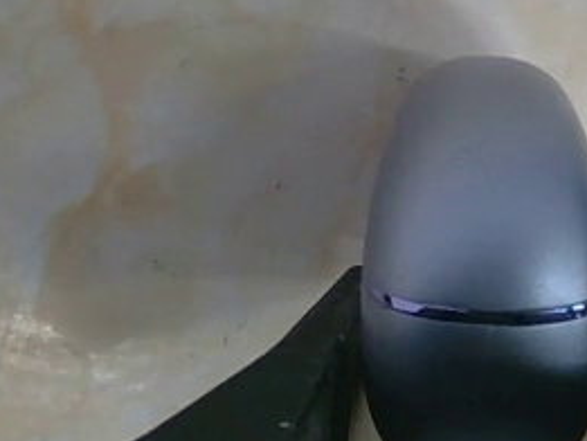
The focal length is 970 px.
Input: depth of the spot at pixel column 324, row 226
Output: about 6.0 in
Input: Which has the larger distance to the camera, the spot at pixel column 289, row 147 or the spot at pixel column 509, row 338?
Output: the spot at pixel column 289, row 147
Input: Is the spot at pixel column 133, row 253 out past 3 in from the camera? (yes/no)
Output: yes
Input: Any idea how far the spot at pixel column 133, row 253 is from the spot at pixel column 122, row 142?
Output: about 0.7 in
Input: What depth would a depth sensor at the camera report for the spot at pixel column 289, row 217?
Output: about 5.9 in
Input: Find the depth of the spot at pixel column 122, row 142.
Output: about 5.5 in
